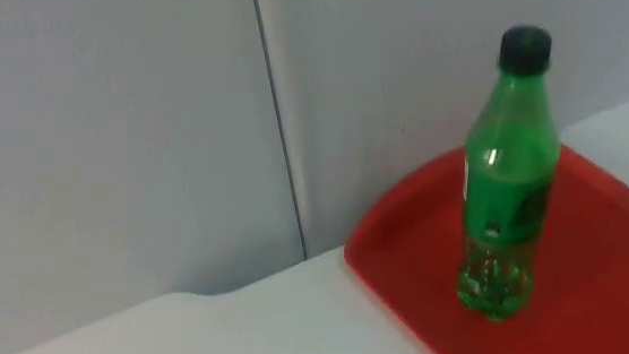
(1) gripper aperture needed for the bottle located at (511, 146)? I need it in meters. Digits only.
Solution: 0.057
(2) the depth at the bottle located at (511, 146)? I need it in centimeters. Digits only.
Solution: 44.3
